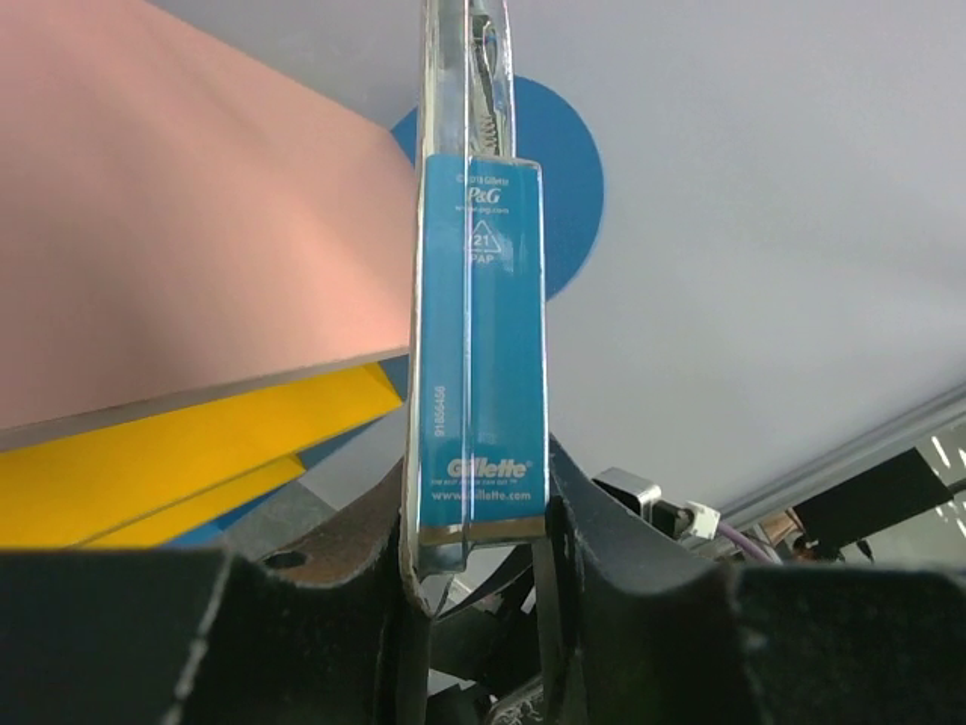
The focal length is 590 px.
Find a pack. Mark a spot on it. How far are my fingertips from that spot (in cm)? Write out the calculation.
Where the fingertips would meet: pixel (485, 439), depth: about 14.9 cm
Pack: pixel (480, 378), depth: about 9.7 cm
Ahead = object depth - fingertip depth = 9.7 - 14.9 = -5.2 cm
Right of the fingertips: about 0.0 cm
Down from the fingertips: about -1.6 cm
Distance = sqrt(ahead^2 + right^2 + down^2) = sqrt((-5.2)^2 + 0.0^2 + (-1.6)^2) = 5.4 cm
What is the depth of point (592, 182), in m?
0.462
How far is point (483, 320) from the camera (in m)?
0.099
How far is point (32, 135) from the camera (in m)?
0.171
